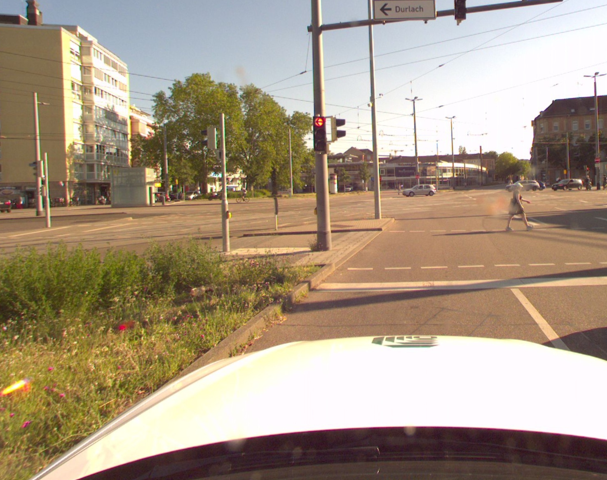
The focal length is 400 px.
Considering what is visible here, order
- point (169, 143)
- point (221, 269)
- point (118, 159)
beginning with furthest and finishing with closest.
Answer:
point (118, 159), point (169, 143), point (221, 269)

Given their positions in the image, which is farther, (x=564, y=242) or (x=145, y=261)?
(x=564, y=242)

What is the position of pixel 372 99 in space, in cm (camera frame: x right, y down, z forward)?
(289, -578, 1604)

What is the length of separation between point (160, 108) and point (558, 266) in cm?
6958

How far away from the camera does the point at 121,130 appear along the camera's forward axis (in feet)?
237

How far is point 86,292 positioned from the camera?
19.1 ft

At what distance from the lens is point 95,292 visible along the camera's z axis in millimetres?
5861

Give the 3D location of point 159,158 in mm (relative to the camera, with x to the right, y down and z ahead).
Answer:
(-19912, -11922, 63499)

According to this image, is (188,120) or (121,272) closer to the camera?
(121,272)

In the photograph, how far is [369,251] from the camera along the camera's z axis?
30.6 ft

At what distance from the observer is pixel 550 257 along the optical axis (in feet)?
24.2

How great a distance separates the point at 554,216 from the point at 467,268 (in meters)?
12.5

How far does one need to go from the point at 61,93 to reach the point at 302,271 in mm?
62507

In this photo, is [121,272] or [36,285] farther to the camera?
[121,272]

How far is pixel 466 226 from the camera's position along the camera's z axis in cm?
1369

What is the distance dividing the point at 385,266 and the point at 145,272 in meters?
3.84

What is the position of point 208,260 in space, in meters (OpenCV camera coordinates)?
(-1.36, 0.28, 6.83)

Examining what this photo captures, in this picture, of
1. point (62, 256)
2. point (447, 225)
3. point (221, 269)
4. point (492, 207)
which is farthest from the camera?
point (492, 207)

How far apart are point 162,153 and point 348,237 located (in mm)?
59885

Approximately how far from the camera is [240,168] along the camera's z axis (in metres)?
69.5

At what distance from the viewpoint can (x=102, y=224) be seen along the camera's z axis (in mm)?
23112

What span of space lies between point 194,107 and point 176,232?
55126 millimetres

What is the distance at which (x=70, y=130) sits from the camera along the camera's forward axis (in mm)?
60147
